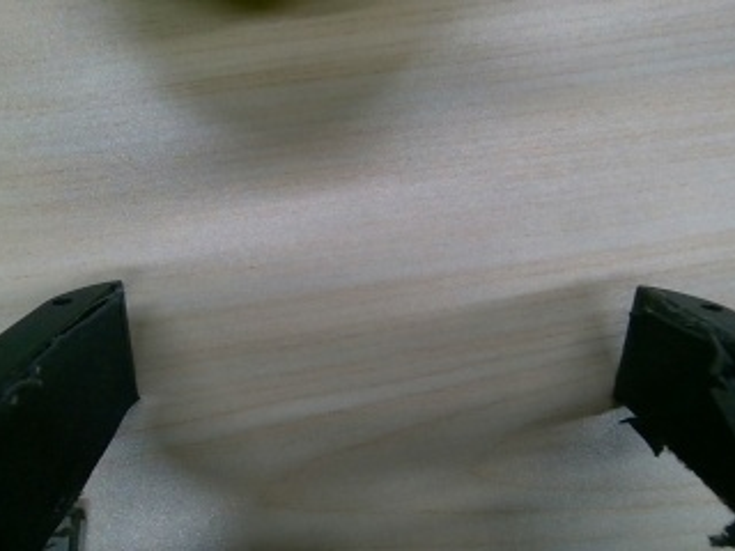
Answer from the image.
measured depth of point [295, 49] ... 4.0 inches
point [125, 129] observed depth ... 3.9 inches
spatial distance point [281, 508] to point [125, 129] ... 3.2 inches
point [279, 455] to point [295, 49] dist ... 3.2 inches
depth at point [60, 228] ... 3.8 inches
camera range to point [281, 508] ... 3.8 inches
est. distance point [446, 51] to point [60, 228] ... 3.4 inches
